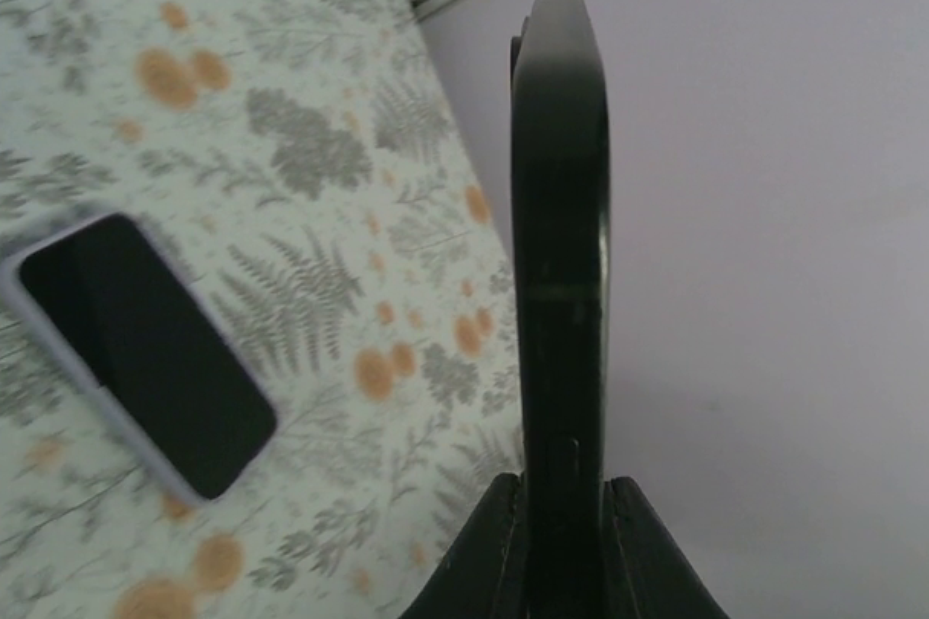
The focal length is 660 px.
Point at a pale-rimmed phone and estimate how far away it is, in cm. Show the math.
Location: (141, 349)
Edges: (48, 236), (247, 468)
Size in the image = √((247 − 48)² + (468 − 236)²) = 306 px
Actual size ≈ 15.0 cm
Depth = focal length × actual size / size in the image = 660 × 15.0 / 306 = 32.4 cm
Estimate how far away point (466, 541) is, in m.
0.070
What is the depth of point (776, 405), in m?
0.751
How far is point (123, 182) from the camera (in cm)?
36.0
